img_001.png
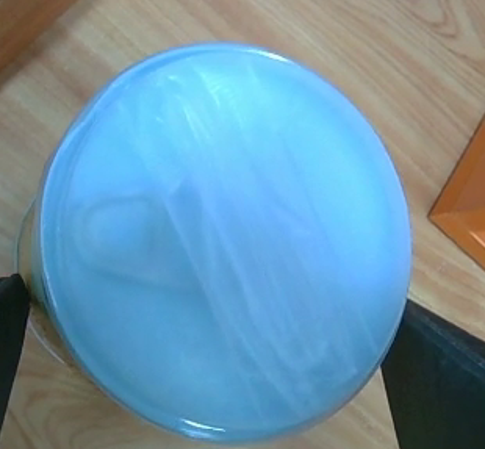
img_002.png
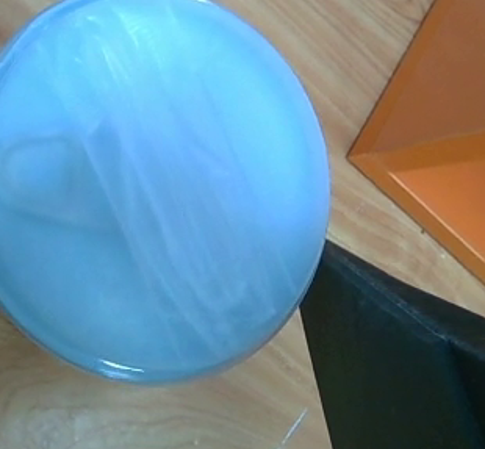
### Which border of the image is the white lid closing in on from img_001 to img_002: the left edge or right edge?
left edge

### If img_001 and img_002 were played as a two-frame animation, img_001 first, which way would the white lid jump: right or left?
left

